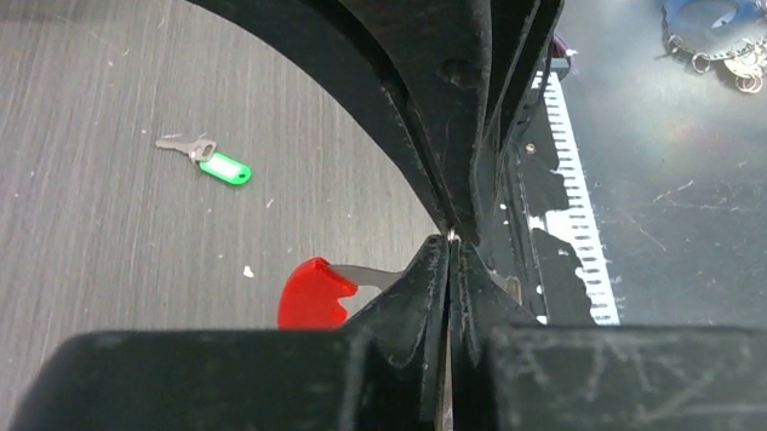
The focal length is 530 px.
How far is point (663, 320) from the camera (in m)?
0.477
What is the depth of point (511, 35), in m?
0.127
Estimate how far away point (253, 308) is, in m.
0.423
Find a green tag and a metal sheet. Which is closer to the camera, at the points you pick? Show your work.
Green tag: at (222, 166), depth ≈ 46.8 cm
Metal sheet: at (745, 245), depth ≈ 53.1 cm
Comparison: 46.8 < 53.1
Answer: green tag
